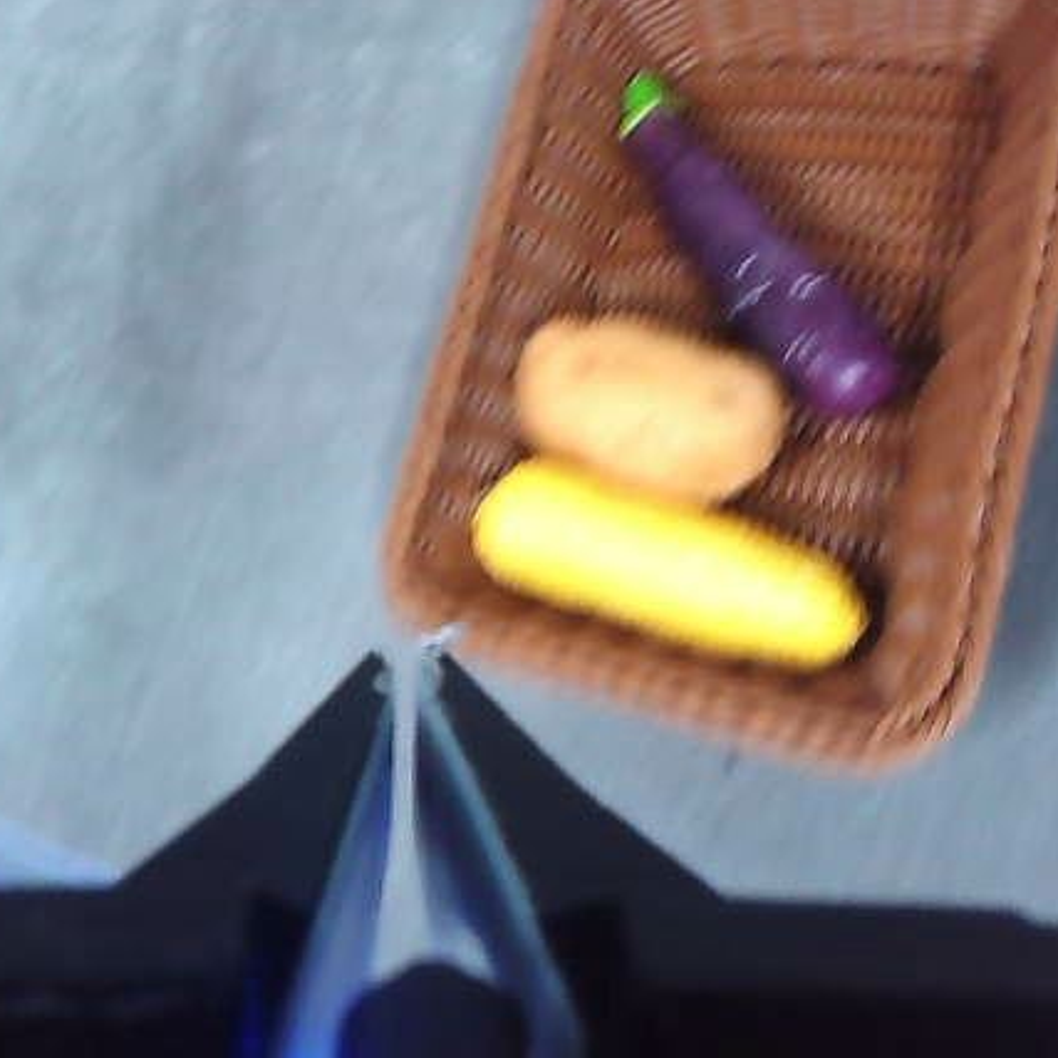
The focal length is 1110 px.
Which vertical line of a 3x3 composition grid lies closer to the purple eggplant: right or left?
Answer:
right
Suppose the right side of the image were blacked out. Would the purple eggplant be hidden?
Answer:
yes
